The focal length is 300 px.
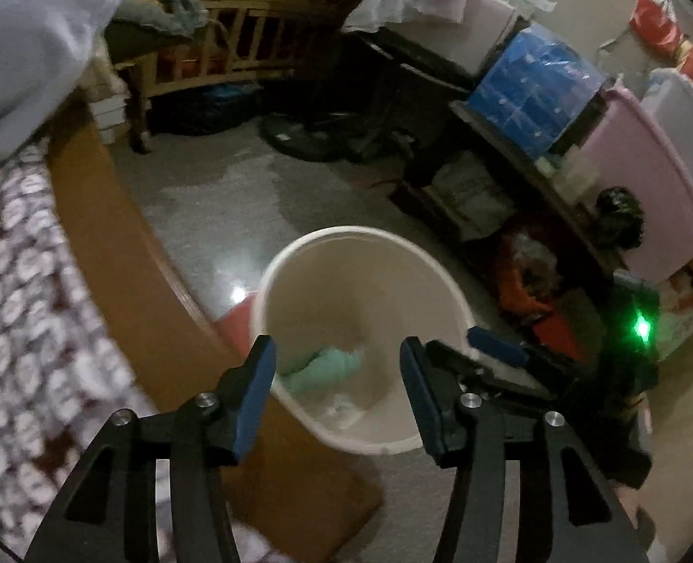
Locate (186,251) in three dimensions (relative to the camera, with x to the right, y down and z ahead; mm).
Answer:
(-401, -75, 671)

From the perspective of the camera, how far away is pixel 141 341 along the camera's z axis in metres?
0.145

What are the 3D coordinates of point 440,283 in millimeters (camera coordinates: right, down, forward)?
(126, 3, 389)

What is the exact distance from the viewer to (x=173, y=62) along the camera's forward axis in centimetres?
60.0

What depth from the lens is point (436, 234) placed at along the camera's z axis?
103.6 centimetres

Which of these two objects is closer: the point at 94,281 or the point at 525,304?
the point at 94,281

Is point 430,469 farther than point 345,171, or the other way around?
point 345,171

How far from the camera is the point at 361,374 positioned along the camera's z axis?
524 mm

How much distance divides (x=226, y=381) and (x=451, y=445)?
0.070 m

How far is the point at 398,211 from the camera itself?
104.1cm

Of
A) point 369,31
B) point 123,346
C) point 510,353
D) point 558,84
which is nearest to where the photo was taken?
point 123,346

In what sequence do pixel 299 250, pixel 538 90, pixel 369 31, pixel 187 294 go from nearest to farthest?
pixel 187 294 → pixel 299 250 → pixel 538 90 → pixel 369 31

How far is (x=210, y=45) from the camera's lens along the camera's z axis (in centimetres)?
63.0

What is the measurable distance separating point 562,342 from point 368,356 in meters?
0.762

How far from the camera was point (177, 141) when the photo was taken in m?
0.835

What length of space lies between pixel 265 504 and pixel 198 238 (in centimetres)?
70.7

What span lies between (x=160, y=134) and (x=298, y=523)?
1.161 m

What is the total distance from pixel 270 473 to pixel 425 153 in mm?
976

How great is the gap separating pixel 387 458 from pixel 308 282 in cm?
46.7

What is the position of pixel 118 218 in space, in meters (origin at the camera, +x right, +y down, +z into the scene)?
(-0.176, -0.047, 0.177)

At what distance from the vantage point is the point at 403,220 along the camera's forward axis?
3.373 ft

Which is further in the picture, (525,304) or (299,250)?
(525,304)

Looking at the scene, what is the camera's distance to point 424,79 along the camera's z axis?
758 millimetres
